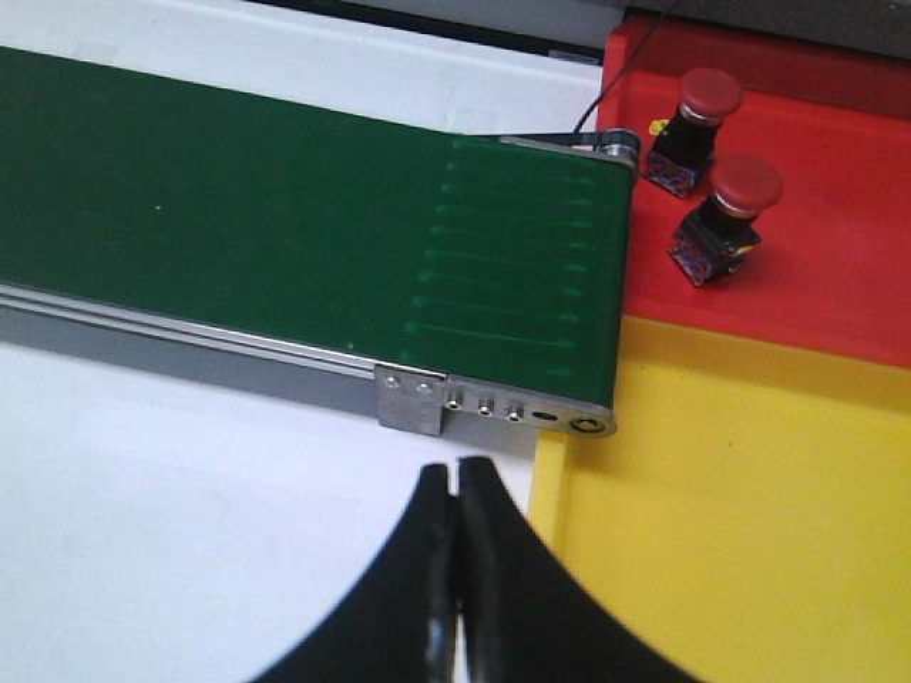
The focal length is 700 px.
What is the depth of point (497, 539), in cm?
8.6
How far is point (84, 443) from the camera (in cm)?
36.6
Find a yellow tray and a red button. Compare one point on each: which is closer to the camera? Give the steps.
Yellow tray: pixel (738, 522), depth: about 36.0 cm
Red button: pixel (709, 91), depth: about 41.2 cm
Comparison: 36.0 < 41.2
Answer: yellow tray
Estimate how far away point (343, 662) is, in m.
0.06
